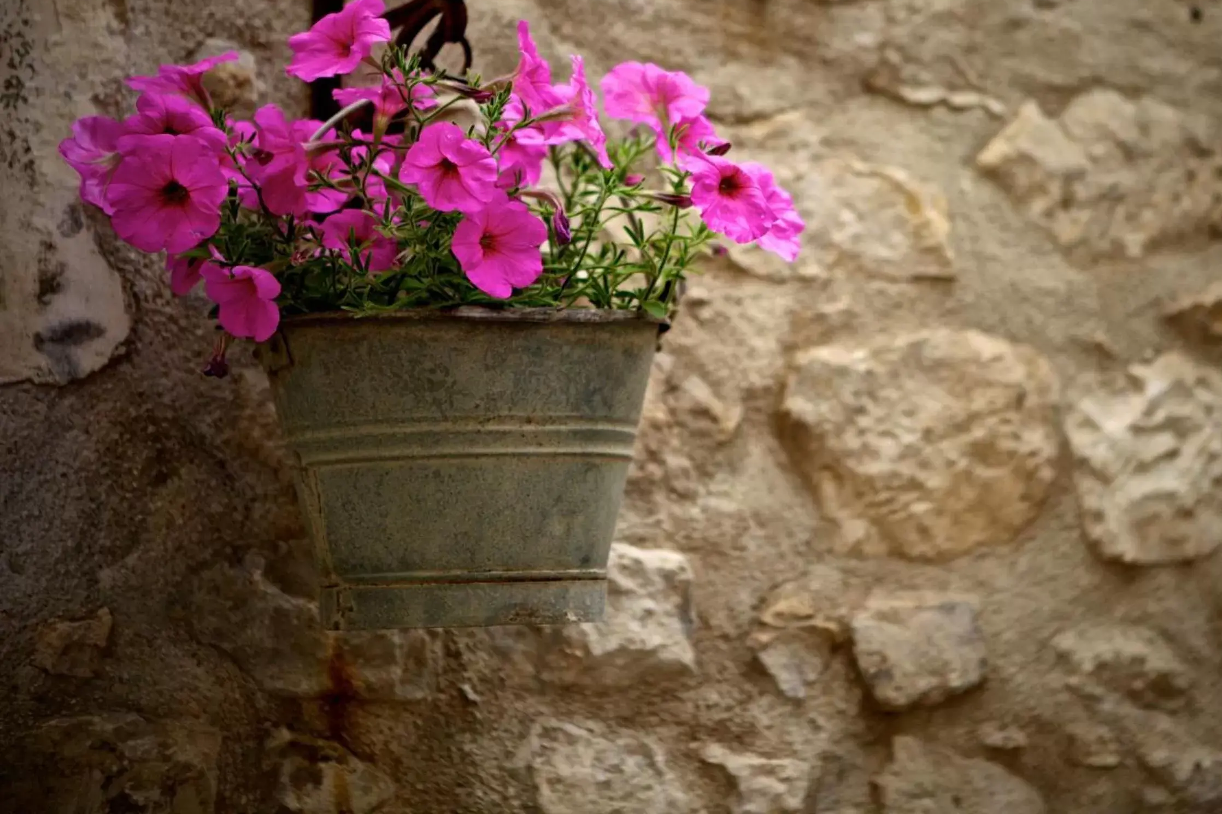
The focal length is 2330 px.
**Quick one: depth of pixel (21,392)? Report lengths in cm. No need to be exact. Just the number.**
145

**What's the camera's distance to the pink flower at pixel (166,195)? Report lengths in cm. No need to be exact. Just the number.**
133

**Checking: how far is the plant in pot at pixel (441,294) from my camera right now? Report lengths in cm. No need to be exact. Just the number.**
137

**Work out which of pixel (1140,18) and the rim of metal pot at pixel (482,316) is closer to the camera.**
rim of metal pot at pixel (482,316)

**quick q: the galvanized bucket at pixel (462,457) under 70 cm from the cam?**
no

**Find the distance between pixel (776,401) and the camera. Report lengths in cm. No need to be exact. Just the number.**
167

